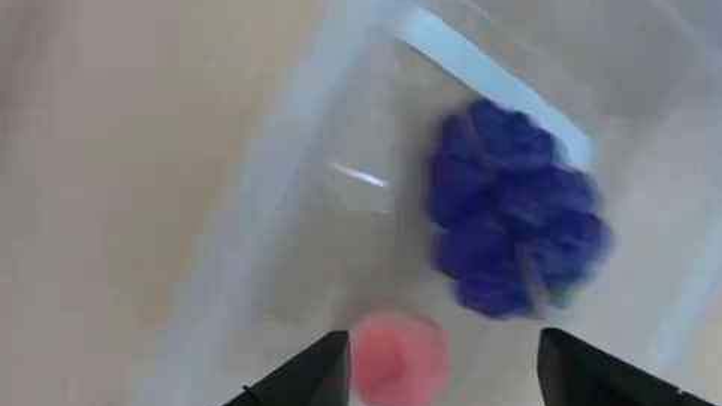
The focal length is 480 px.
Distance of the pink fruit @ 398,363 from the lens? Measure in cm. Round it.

approx. 16 centimeters

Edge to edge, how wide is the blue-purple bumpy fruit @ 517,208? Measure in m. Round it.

approx. 0.06 meters

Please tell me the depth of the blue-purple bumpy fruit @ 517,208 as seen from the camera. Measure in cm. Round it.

approx. 13 centimeters

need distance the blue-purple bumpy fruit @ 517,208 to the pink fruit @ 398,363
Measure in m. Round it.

approx. 0.06 meters

